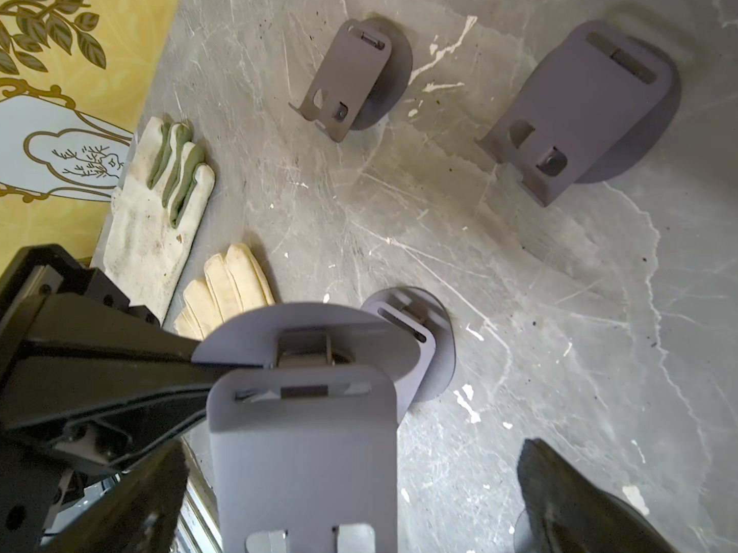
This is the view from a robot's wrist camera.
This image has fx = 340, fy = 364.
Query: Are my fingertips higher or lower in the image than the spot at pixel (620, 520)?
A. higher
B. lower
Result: A
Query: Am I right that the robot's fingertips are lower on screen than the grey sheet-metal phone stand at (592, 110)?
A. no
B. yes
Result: B
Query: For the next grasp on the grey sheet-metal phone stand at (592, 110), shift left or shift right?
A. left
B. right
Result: B
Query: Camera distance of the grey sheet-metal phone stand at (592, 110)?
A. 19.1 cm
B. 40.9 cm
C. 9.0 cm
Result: A
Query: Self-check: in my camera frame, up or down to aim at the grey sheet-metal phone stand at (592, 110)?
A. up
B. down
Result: A
